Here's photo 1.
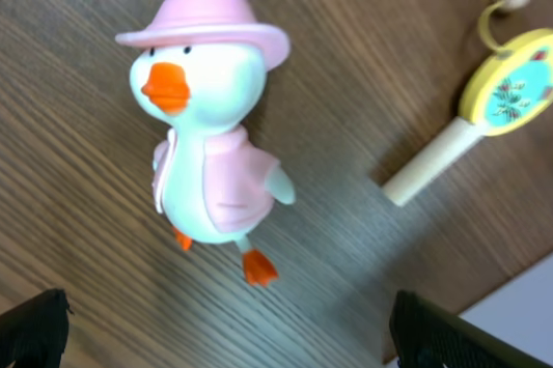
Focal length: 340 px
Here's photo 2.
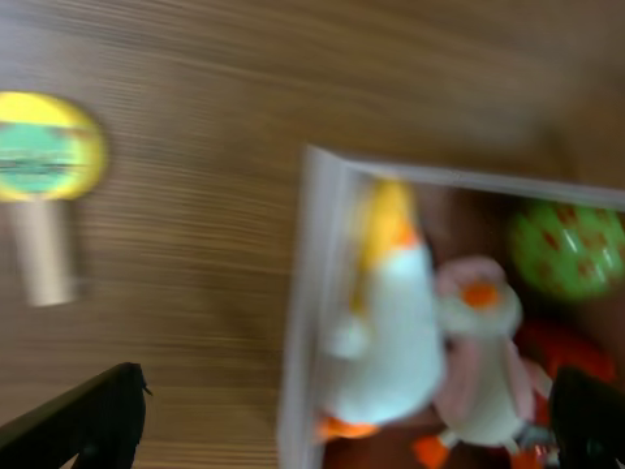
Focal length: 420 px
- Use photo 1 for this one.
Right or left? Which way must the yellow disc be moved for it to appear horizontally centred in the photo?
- Left
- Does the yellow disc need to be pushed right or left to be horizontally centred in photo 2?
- Right
